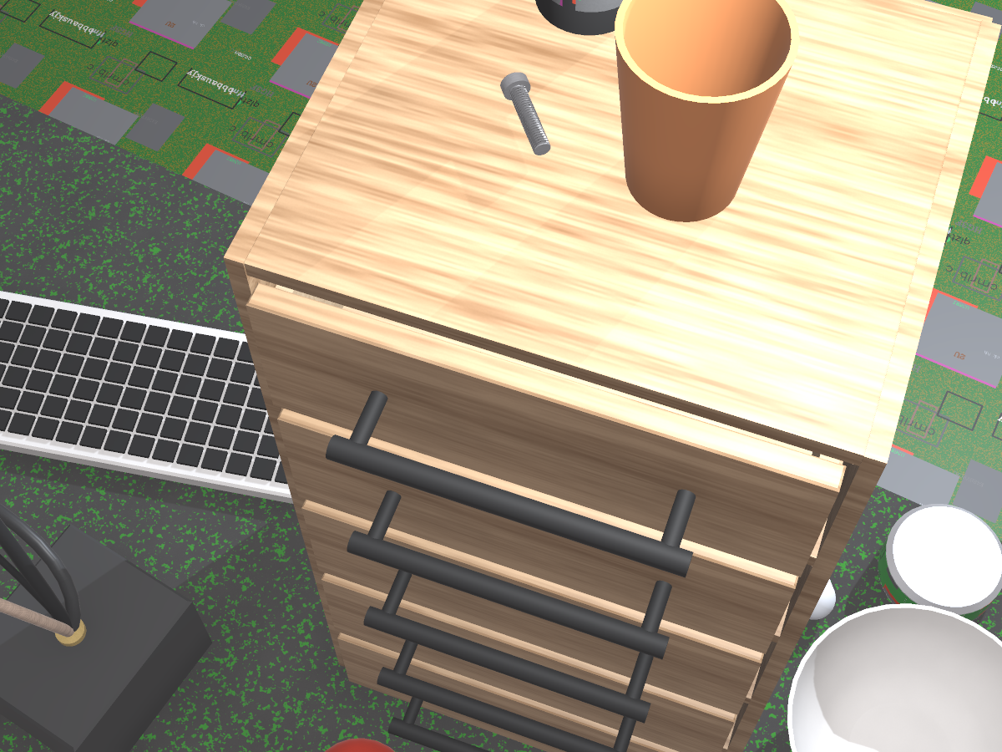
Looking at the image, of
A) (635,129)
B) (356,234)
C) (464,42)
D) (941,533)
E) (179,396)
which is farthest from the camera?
(179,396)

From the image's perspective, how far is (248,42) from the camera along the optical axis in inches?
92.04

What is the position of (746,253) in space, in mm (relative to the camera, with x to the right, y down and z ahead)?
(101, -51, 622)

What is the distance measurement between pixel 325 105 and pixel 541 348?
0.155m

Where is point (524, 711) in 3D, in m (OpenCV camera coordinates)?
(0.015, 0.214, 0.963)

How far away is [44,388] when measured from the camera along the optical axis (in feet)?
3.790

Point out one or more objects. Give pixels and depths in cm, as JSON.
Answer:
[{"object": "bolt", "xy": [525, 110], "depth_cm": 64.7}, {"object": "cup", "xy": [690, 133], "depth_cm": 56.8}]

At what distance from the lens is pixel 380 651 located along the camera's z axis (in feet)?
3.172

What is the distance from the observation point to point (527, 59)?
0.674m

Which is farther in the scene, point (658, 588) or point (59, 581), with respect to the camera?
point (59, 581)

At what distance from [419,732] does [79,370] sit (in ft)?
1.334

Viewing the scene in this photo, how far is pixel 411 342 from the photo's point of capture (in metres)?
0.614

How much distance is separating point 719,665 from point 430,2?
363 mm

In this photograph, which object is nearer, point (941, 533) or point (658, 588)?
point (658, 588)

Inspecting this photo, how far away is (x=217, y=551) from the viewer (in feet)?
3.633

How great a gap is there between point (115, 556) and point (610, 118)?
1.726ft

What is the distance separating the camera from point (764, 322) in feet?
1.987

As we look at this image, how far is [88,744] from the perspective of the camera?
963mm
